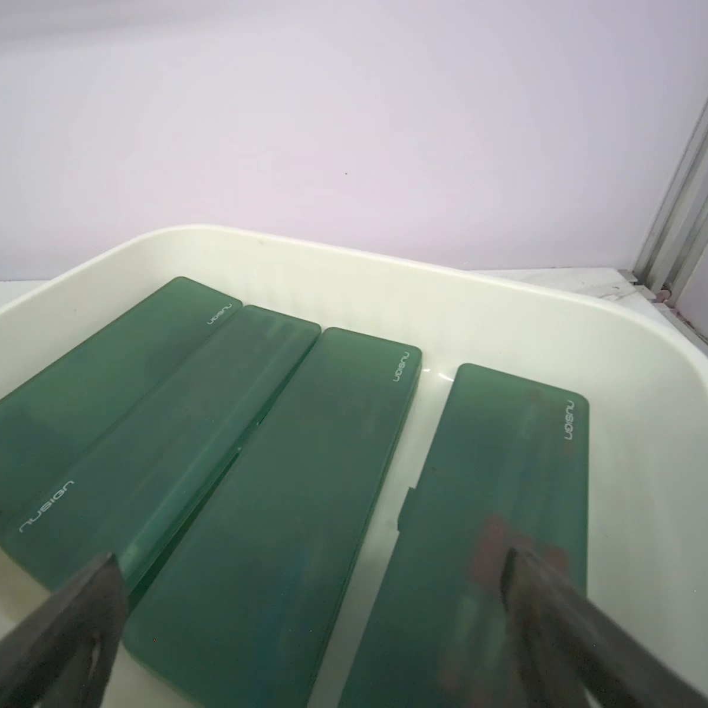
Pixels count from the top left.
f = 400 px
What's the remaining forward stroke to the white storage box at (666, 380)? (Unit: millimetres) A rough figure will do. Just the number.

94

How far left or right of the fingertips is the white storage box at (666, 380)? (Unit: millimetres) A rough figure will do. Just the number. Positive means right.

+163

